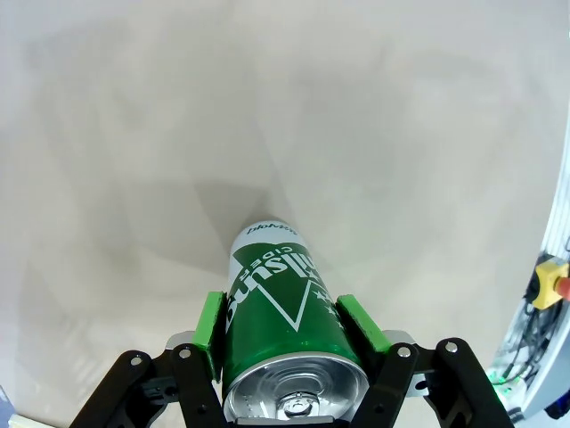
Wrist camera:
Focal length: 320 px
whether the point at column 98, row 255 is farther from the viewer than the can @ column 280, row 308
Yep
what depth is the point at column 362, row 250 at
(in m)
0.232 meters or so.
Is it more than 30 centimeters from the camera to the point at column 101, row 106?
Nope
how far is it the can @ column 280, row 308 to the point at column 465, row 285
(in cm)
Around 23.0 centimeters.
